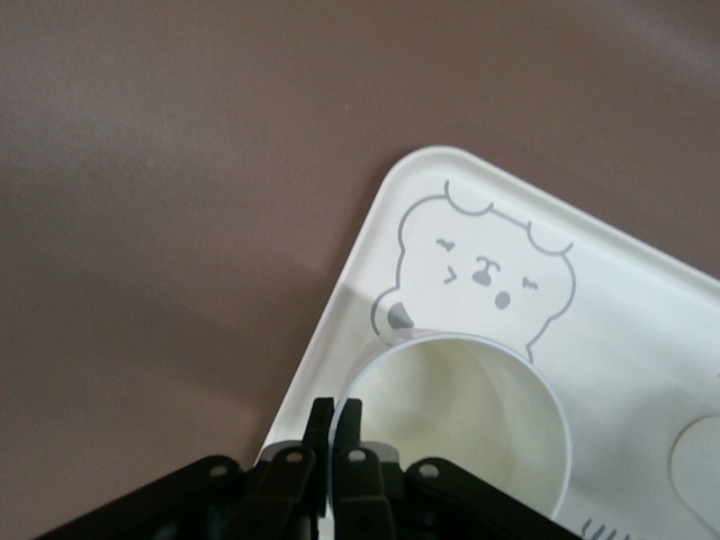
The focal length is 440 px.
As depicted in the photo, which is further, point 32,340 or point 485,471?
point 32,340

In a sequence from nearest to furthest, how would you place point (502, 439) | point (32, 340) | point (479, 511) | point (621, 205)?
point (479, 511) < point (502, 439) < point (32, 340) < point (621, 205)

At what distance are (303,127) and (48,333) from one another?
0.526 ft

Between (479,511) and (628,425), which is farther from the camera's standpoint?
(628,425)

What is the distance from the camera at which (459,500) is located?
0.099 meters

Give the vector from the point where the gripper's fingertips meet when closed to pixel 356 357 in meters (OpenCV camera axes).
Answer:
(0.006, -0.020, 0.059)

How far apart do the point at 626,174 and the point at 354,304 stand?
6.56 inches

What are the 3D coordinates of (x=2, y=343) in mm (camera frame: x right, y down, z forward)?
(-174, 33, 208)

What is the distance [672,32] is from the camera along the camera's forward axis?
23.9 centimetres

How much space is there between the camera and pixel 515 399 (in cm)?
15.9

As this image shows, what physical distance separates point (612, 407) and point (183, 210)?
0.827 ft

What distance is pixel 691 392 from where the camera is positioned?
0.245 meters

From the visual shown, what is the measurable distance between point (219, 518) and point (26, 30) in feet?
0.773

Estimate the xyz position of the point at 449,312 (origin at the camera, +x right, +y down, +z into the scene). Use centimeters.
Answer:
(4.5, 2.0, 22.9)

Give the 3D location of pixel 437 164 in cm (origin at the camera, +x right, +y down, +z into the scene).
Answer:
(3.7, -5.6, 22.2)

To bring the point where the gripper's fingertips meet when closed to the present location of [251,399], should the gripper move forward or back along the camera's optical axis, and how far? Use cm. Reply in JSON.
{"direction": "forward", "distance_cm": 5.8}

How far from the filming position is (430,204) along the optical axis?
0.739 ft

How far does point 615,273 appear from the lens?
238 mm

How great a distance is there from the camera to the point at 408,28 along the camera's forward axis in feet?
0.736

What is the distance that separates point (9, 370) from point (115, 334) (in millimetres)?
51

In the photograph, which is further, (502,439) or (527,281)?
(527,281)

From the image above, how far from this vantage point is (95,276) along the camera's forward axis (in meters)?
0.212

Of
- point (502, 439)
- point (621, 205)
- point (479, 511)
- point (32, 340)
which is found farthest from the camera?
point (621, 205)

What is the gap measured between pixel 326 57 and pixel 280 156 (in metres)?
0.056

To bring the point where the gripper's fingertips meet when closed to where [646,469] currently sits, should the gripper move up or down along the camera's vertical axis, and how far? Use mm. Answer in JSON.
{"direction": "down", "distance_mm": 48}

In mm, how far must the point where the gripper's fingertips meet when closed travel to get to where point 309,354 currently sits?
60

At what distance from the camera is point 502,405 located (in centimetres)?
16.9
